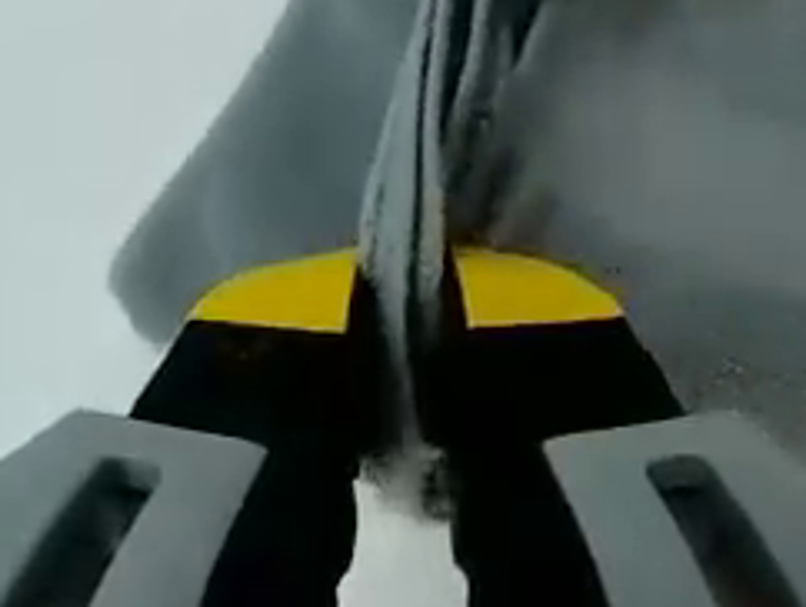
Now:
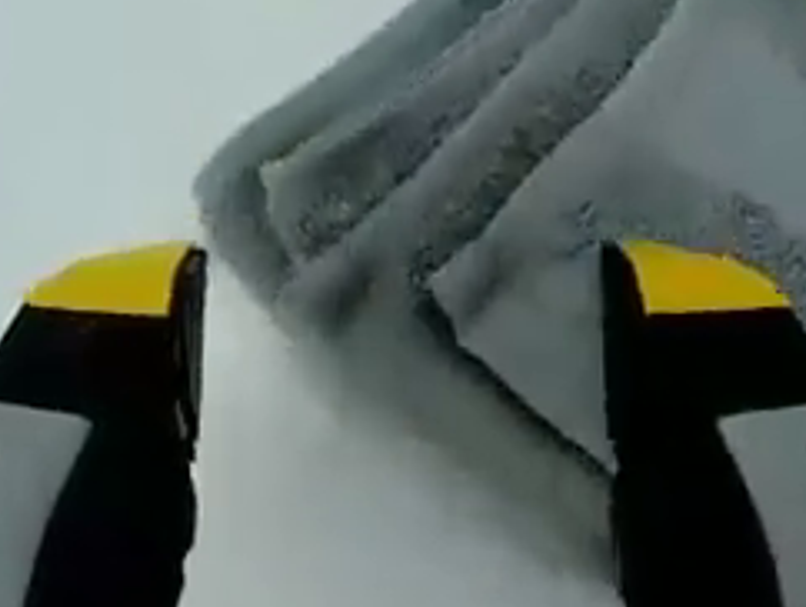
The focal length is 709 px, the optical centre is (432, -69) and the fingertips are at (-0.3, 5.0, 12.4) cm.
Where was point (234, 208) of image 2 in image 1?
[135, 285]
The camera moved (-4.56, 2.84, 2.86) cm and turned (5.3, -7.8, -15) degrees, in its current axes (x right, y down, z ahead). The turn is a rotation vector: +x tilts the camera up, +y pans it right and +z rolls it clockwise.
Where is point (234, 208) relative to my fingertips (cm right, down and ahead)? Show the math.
Same point in image 1: (135, 285)
Lens distortion: too large to triangulate
Depth by eye: about 15.2 cm
Right of the camera: about -4.6 cm
Down from the camera: about 6.5 cm
Offset = (right, down, depth) - fingertips = (-4.6, 6.5, 15.2) - (-0.3, 5.0, 12.4) = (-4.3, 1.5, 2.8) cm
If I closed now, would that point be between the fingertips? no
